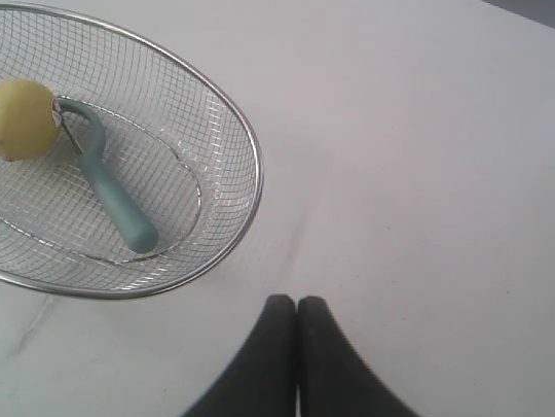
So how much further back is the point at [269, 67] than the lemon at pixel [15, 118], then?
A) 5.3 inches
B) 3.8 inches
A) 5.3 inches
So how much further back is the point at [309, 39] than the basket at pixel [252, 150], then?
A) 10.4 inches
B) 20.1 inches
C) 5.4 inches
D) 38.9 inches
C) 5.4 inches
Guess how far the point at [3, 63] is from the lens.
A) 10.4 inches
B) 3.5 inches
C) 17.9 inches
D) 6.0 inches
C) 17.9 inches
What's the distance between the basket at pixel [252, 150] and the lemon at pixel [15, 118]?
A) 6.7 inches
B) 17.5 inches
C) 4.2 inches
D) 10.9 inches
A) 6.7 inches
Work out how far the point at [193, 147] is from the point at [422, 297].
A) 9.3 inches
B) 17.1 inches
A) 9.3 inches
